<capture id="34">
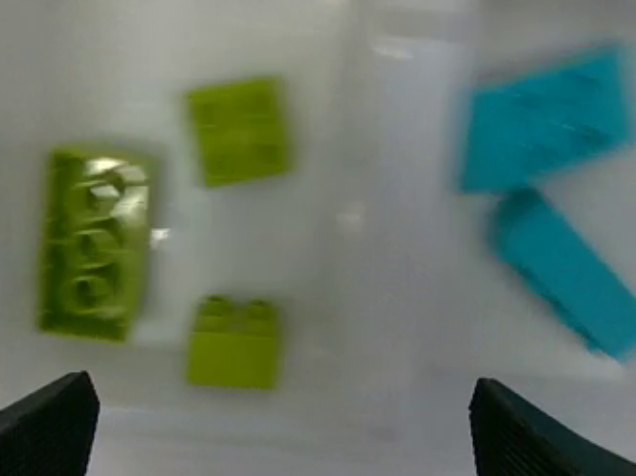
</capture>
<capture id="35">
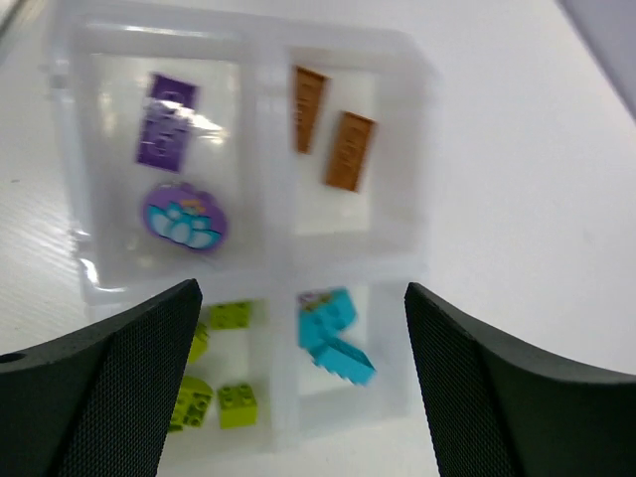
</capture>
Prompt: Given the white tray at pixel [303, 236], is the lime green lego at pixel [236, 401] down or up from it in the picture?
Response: down

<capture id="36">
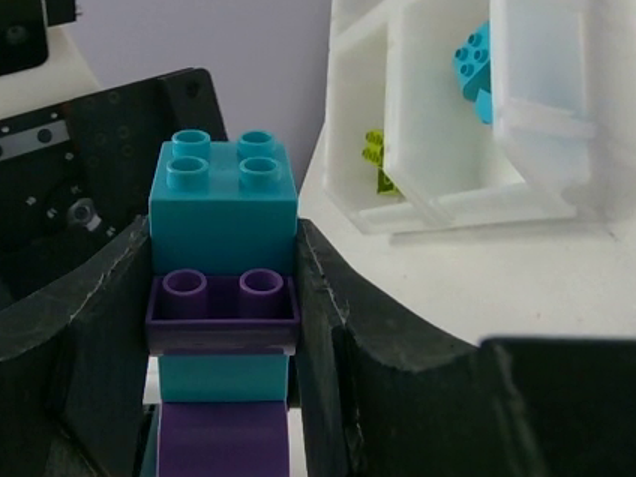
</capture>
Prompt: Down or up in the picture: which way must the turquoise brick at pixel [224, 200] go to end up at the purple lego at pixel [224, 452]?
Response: down

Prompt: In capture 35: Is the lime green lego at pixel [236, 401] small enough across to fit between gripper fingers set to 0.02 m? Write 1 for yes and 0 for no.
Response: 0

